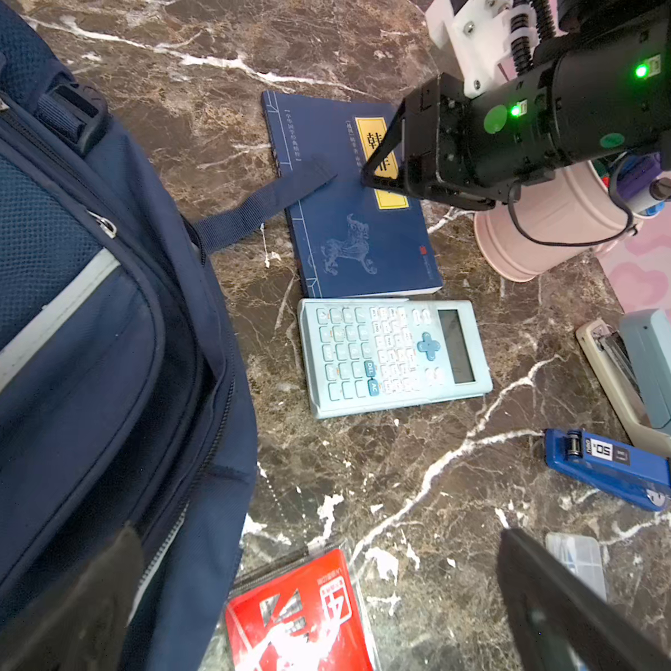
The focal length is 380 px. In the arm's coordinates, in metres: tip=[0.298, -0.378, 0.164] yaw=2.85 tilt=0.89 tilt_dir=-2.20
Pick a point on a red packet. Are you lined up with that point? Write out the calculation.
Red packet: pixel (297, 610)
Where the gripper would land if lowered straight down: (228, 520)
Gap right in the image ≈ 0.052 m
Gap up in the image ≈ -0.050 m
Image right, in the arm's axes = (cos(yaw), sin(yaw)) = (cos(2.85), sin(2.85)) = (-0.958, 0.287)
Image up, in the arm's axes = (-sin(yaw), cos(yaw)) = (-0.287, -0.958)
Move = gap right × image right + gap up × image up = 0.052 × (-0.958, 0.287) + (-0.050) × (-0.287, -0.958) = (-0.035, 0.063) m
New position = tip + move = (0.298, -0.378) + (-0.035, 0.063) = (0.263, -0.315) m
Distance to move = √((-0.035)² + 0.063²) = 0.072 m
Lined up (within 0.02 m)? 0.072 ≥ 0.02, so no
